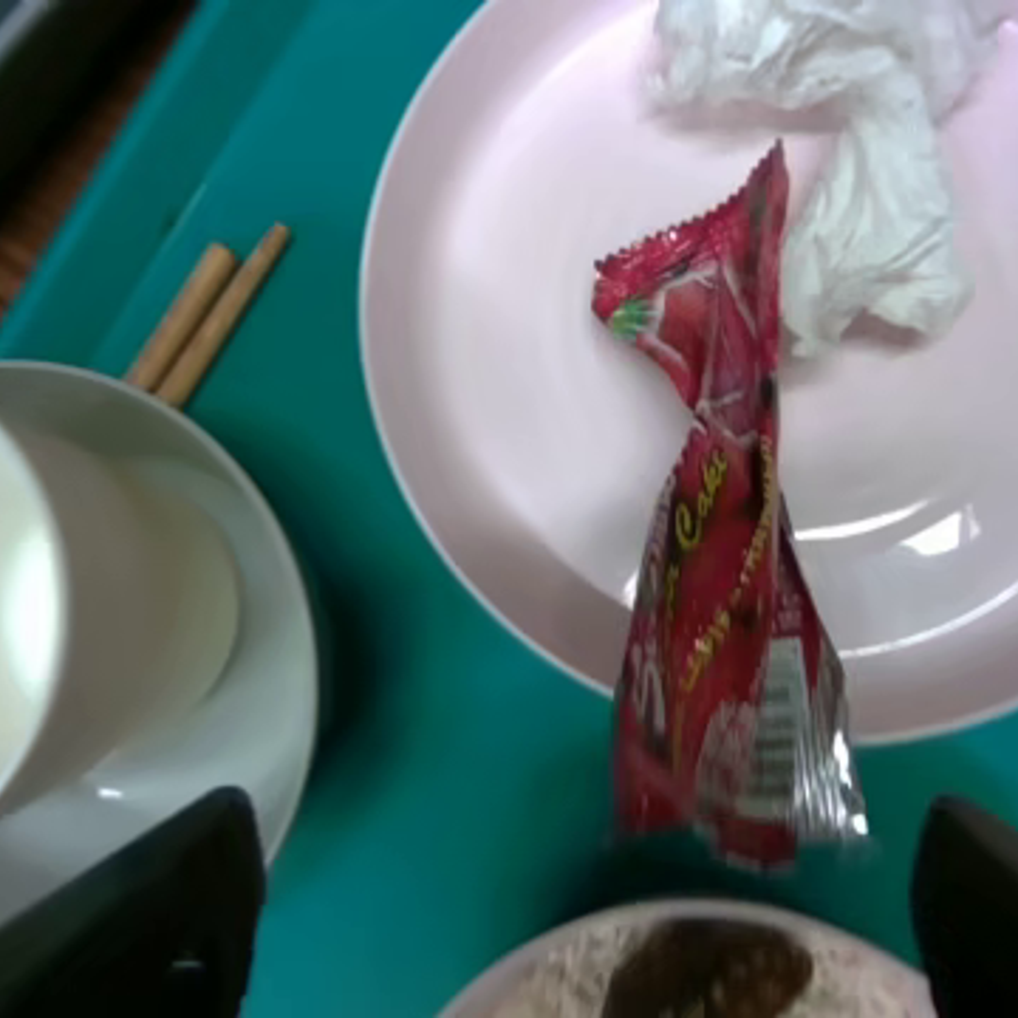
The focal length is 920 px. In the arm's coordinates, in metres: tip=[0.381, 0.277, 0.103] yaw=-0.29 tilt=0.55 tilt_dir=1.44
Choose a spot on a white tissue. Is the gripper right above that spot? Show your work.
White tissue: at (883, 57)
Where the gripper would land: (613, 765)
Error right in the image ≈ 0.054 m
Error up in the image ≈ 0.141 m
Image right, in the arm's axes = (cos(yaw), sin(yaw)) = (cos(-0.29), sin(-0.29)) = (0.958, -0.286)
Image up, in the arm's axes = (-sin(yaw), cos(yaw)) = (0.286, 0.958)
Move = error right * image right + error up * image up = 0.054 * (0.958, -0.286) + 0.141 * (0.286, 0.958) = (0.092, 0.120) m
New position = tip + move = (0.381, 0.277) + (0.092, 0.120) = (0.473, 0.397) m
Distance to move = sqrt(0.092^2 + 0.120^2) = 0.151 m
Lined up (within 0.02 m)? 0.151 >= 0.02, so no
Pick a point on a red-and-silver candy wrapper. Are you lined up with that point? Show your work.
Red-and-silver candy wrapper: at (733, 711)
Where the gripper would land: (613, 765)
Error right in the image ≈ 0.020 m
Error up in the image ≈ 0.008 m
Image right, in the arm's axes = (cos(yaw), sin(yaw)) = (cos(-0.29), sin(-0.29)) = (0.958, -0.286)
Image up, in the arm's axes = (-sin(yaw), cos(yaw)) = (0.286, 0.958)
Move = error right * image right + error up * image up = 0.020 * (0.958, -0.286) + 0.008 * (0.286, 0.958) = (0.021, 0.002) m
New position = tip + move = (0.381, 0.277) + (0.021, 0.002) = (0.402, 0.279) m
Distance to move = sqrt(0.021^2 + 0.002^2) = 0.021 m
Lined up (within 0.02 m)? 0.021 >= 0.02, so no
